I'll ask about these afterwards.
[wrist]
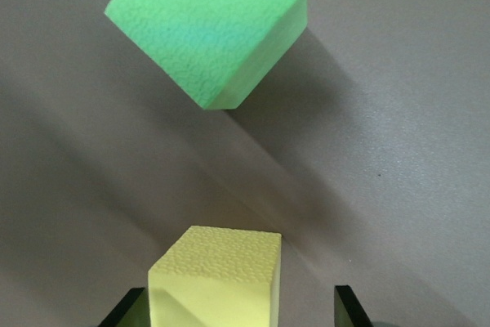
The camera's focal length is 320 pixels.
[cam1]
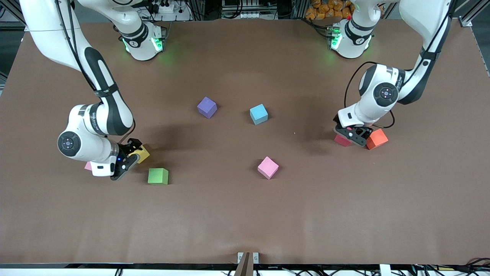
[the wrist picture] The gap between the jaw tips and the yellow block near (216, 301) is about 23 millimeters.
